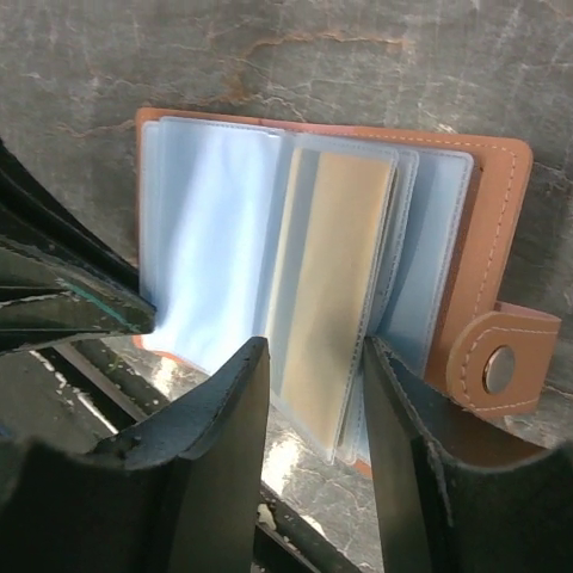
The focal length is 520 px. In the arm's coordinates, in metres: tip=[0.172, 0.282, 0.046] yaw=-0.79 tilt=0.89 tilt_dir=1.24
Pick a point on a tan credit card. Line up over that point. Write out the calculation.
Tan credit card: at (336, 264)
Spot straight below the gripper: (333, 340)
Offset right in the picture ≈ 0.001 m
Offset up in the picture ≈ 0.023 m
Picture right, in the arm's axes = (cos(yaw), sin(yaw)) = (cos(-0.79), sin(-0.79)) = (0.704, -0.710)
Picture up, in the arm's axes = (-sin(yaw), cos(yaw)) = (0.710, 0.704)
Move = offset right × picture right + offset up × picture up = 0.001 × (0.704, -0.710) + 0.023 × (0.710, 0.704) = (0.017, 0.015) m
Goal = tip + move = (0.172, 0.282) + (0.017, 0.015) = (0.189, 0.297) m
Length of the move = √(0.017² + 0.015²) = 0.023 m
Lined up to begin with (within 0.02 m)? 0.023 ≥ 0.02, so no
